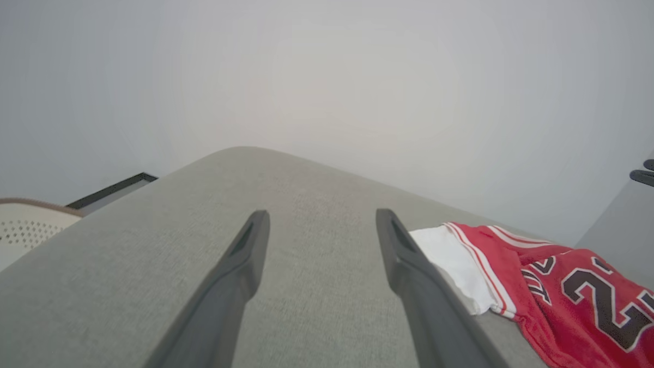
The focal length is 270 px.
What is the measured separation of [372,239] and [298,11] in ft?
1.63

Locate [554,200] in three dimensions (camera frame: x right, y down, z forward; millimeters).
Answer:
(522, 38, 611)

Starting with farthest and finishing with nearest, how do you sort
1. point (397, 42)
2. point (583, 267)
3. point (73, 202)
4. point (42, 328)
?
point (73, 202), point (397, 42), point (583, 267), point (42, 328)

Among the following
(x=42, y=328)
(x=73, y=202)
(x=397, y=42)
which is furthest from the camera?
(x=73, y=202)

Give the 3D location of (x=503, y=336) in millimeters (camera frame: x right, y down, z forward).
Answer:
(169, 146, 259)

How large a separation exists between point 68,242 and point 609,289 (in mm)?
538

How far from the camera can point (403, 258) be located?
0.08 metres

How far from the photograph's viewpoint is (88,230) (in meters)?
0.28

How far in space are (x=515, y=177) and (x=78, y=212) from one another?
1.00 metres

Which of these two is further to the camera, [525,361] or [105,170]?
[105,170]

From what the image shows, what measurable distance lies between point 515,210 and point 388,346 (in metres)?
0.57

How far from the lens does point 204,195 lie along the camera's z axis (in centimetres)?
35.7

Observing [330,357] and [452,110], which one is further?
[452,110]

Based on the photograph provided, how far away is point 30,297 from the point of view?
208mm

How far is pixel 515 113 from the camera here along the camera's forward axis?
21.78 inches

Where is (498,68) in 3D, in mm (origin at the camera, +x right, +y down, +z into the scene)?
(341, -230, 523)

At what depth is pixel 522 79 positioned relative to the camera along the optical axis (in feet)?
1.72

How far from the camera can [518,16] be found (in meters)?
0.48

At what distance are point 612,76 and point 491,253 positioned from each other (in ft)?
1.54

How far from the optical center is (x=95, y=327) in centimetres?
19.8

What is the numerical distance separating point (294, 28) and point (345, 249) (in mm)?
495

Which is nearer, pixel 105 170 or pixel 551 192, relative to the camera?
pixel 551 192

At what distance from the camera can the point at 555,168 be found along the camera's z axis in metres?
0.58
